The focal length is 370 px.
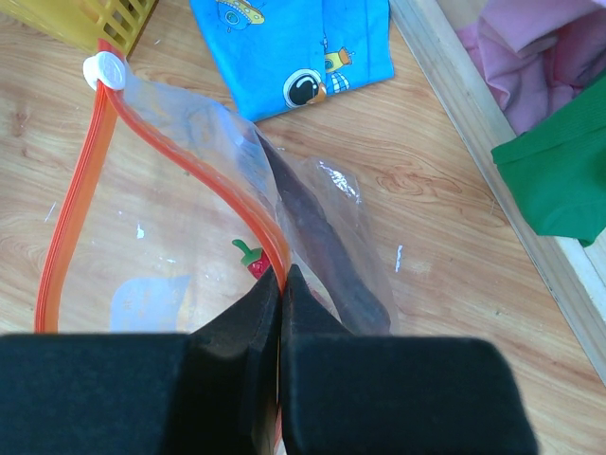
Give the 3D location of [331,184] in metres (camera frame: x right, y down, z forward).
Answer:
(0.030, -0.039, 0.351)

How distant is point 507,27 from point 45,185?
419 millimetres

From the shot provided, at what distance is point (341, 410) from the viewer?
0.097 feet

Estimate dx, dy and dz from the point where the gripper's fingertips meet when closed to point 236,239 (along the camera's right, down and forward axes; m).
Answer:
(-0.056, -0.006, 0.210)

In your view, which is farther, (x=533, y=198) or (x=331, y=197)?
(x=331, y=197)

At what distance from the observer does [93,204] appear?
36.4cm

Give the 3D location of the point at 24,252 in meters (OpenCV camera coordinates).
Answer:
(-0.275, 0.027, 0.363)

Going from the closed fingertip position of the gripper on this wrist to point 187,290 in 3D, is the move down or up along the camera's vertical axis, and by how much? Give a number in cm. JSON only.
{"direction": "down", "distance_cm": 4.4}

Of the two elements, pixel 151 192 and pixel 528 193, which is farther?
pixel 151 192

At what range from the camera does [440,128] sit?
0.359m

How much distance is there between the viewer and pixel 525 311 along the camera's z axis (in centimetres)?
35.0

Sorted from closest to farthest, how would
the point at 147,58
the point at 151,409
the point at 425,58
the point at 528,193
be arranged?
the point at 151,409
the point at 528,193
the point at 425,58
the point at 147,58

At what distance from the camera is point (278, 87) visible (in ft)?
1.104

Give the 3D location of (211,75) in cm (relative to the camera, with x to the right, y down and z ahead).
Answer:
(-8.8, -14.9, 36.6)

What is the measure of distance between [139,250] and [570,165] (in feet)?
1.157

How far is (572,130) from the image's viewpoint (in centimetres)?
18.9

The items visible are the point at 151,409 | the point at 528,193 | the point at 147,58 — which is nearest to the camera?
the point at 151,409

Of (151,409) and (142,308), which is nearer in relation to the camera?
(151,409)

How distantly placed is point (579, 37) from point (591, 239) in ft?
0.533

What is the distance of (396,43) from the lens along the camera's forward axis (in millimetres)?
362

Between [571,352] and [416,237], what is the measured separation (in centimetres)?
18.3

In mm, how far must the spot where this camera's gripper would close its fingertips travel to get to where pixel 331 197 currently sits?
203

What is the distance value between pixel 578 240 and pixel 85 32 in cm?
44.2

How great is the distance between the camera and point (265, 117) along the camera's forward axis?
0.350 m

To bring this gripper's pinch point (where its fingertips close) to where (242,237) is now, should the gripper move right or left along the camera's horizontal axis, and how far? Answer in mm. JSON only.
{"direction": "left", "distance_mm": 49}

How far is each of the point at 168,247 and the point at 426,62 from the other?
305 millimetres

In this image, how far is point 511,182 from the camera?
0.846 feet
